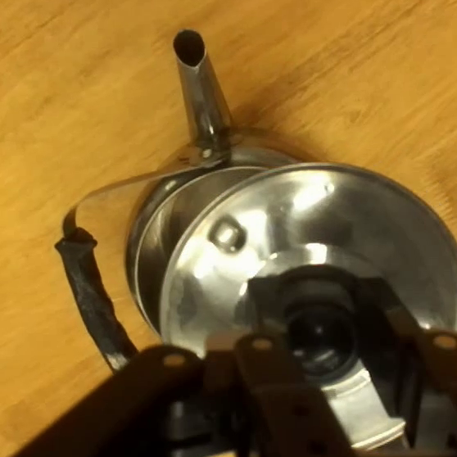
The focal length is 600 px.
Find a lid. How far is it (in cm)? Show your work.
Pixel: (312, 213)
Endpoints: (168, 265), (455, 243)
Span in pixels = √((455 - 168)² + (265 - 243)²) = 288 px
Real span ≈ 8.7 cm
Depth = focal length · real span / span in pixels = 600 · 8.7 / 288 = 18.1 cm
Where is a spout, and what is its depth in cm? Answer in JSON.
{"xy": [214, 142], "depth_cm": 25.8}
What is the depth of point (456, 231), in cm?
32.5
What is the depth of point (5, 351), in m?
0.354
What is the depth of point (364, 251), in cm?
17.9
